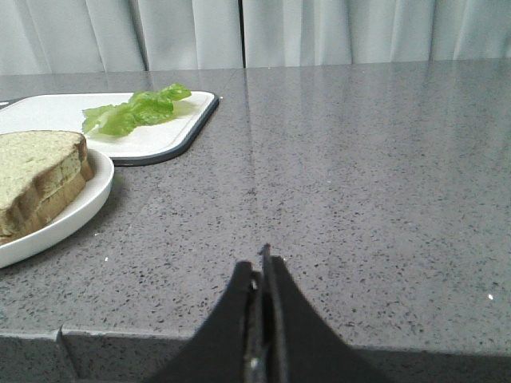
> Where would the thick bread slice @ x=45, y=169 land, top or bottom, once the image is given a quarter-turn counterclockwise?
Bottom.
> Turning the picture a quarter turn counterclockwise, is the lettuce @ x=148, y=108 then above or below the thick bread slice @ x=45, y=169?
Above.
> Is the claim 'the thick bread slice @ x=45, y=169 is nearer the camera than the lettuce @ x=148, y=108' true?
Yes.
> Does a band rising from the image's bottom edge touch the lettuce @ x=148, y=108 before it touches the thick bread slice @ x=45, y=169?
No.
